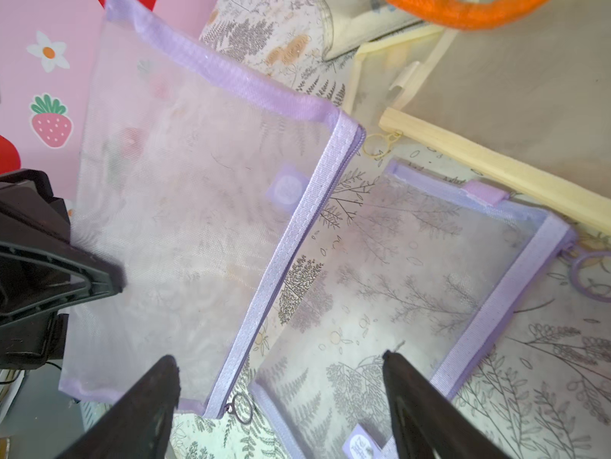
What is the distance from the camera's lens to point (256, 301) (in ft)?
0.446

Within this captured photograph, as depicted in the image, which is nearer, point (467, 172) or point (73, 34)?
point (467, 172)

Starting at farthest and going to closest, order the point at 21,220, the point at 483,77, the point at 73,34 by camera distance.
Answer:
the point at 73,34 > the point at 483,77 > the point at 21,220

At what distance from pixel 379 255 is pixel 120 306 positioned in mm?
182

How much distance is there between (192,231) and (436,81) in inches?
9.40

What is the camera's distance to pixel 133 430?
0.213ft

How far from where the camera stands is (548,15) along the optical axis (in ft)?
0.679

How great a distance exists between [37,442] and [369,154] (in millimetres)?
710

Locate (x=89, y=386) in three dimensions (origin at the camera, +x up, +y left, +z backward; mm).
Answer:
(-81, 120, -133)

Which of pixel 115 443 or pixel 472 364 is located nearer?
pixel 115 443

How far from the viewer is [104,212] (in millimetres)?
108

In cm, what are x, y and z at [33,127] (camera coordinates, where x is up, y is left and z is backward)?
(19.5, 56.2, -46.8)

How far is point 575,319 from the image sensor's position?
15.5cm

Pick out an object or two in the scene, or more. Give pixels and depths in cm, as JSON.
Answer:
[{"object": "pencil pouch", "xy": [186, 222], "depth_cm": 11.8}]

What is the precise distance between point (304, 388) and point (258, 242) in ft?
0.489

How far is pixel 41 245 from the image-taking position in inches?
4.04

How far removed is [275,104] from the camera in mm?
104

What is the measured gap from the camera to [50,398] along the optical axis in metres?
0.447
